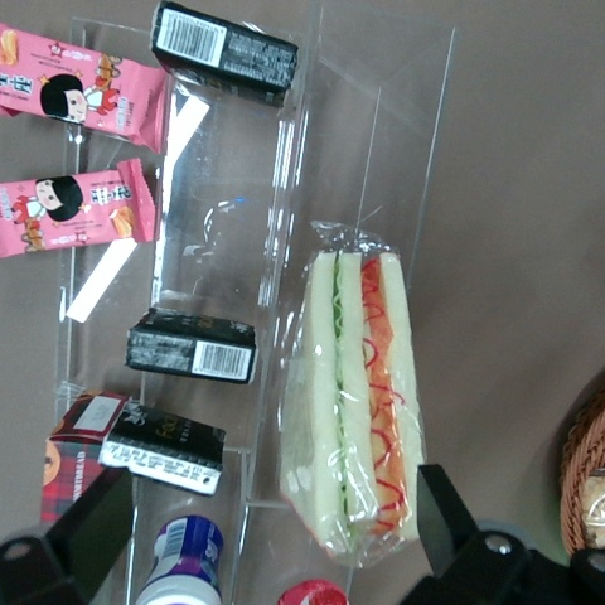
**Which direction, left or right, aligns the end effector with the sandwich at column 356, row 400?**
Right

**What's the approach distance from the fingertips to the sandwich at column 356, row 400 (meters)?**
0.067 m

